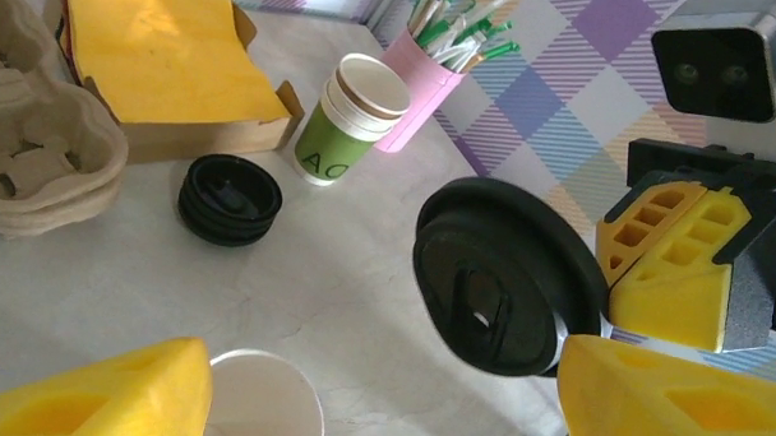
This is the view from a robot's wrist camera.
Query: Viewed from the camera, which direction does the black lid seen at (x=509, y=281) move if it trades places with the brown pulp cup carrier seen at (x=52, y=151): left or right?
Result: Left.
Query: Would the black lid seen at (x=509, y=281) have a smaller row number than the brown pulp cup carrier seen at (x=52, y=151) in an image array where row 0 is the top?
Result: No.
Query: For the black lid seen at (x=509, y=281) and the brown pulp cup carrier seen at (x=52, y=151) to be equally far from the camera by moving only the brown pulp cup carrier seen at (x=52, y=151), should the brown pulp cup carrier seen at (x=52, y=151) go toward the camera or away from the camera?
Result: Toward the camera.
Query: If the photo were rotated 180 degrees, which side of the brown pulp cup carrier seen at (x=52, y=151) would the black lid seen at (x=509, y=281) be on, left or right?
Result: Left.
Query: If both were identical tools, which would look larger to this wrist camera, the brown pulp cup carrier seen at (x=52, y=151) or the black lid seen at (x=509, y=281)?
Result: The black lid.
